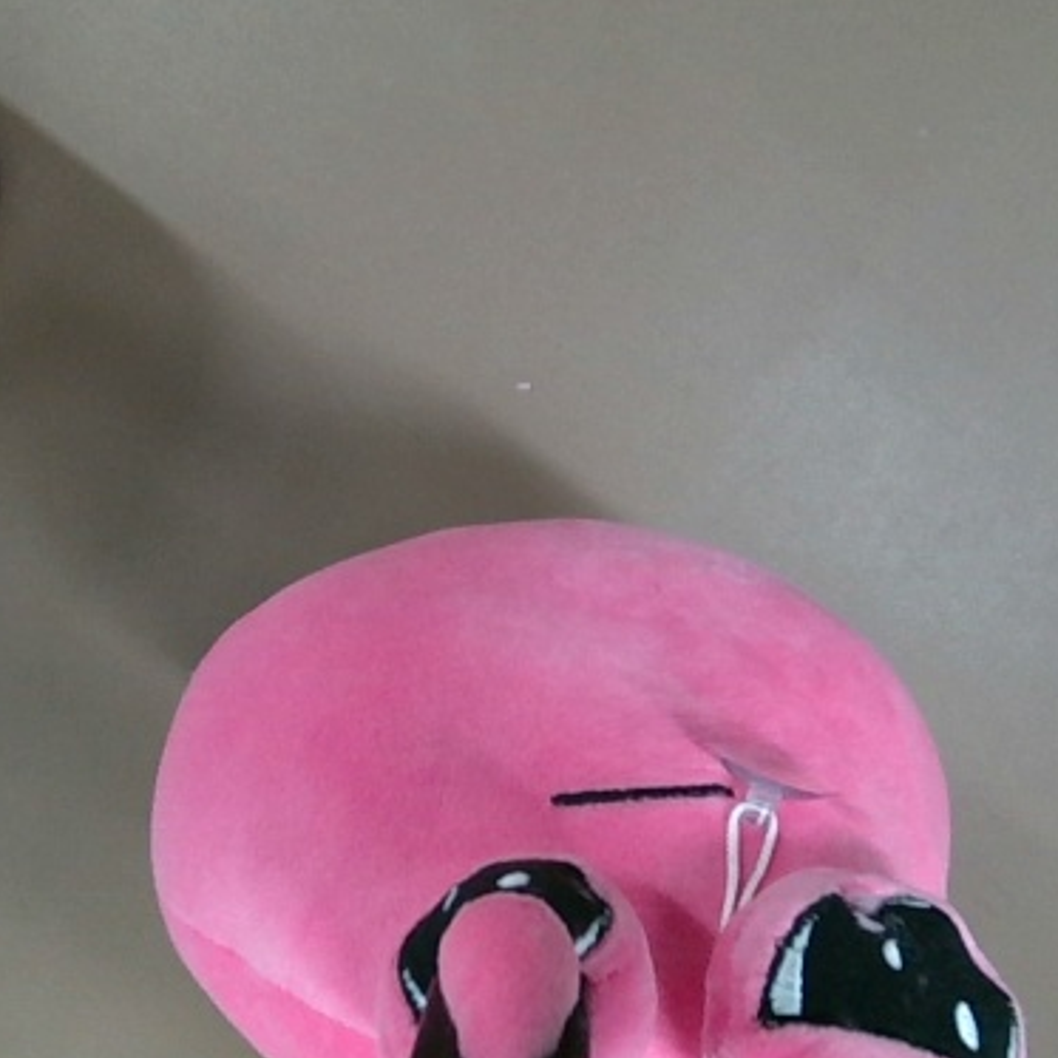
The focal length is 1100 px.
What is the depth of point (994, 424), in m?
0.490
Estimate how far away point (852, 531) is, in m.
0.502
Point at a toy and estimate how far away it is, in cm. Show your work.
Position in the image: (534, 764)
Endpoints: (167, 919), (945, 857)
Apparent size = sqrt((945 - 167)**2 + (919 - 857)**2) = 780 px
True size ~ 15.2 cm
Distance = focal length * true size / apparent size = 1100 * 15.2 / 780 = 21.4 cm
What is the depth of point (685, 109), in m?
0.469
